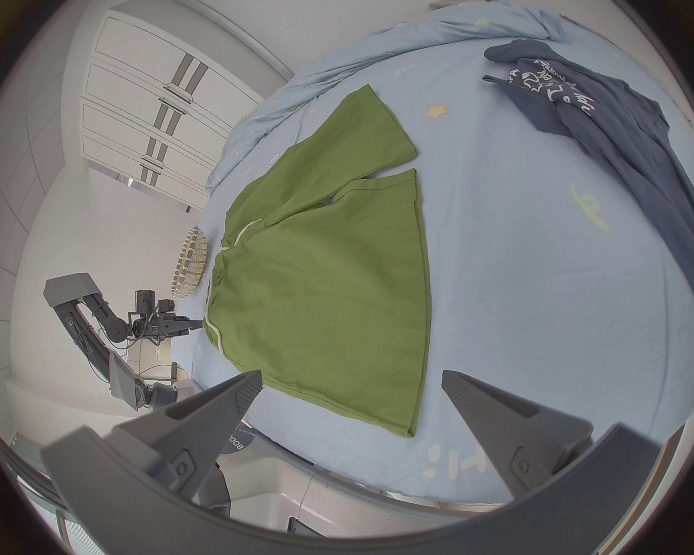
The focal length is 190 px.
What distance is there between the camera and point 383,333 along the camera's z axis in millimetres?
162

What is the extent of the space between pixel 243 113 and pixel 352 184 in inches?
53.31

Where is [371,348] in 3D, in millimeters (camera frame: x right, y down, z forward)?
(22, 63, 167)

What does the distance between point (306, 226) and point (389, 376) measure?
0.651 feet

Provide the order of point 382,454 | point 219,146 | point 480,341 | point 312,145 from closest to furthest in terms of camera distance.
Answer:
point 480,341 → point 382,454 → point 312,145 → point 219,146

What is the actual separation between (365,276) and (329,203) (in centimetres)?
13.9

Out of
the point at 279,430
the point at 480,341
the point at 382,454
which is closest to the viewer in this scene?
the point at 480,341

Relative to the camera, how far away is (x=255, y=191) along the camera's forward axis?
0.364m

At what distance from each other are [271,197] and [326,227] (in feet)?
0.605

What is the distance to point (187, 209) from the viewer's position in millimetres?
1752

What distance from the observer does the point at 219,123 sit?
951 millimetres

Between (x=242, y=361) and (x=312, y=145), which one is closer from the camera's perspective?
(x=242, y=361)

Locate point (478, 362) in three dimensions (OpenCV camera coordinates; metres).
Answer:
(0.096, 0.062, 0.117)

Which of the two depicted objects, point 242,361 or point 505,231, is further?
point 242,361

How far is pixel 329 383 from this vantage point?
0.189 metres

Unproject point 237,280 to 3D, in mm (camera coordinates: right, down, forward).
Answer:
(-212, 5, 344)

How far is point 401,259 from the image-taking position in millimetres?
172

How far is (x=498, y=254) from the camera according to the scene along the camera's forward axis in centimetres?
12.7

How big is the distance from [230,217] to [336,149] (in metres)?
0.287

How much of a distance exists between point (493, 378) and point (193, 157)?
2033 mm

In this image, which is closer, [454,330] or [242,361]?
[454,330]

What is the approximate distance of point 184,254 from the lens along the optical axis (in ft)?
2.160

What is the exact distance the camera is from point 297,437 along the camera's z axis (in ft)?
0.641
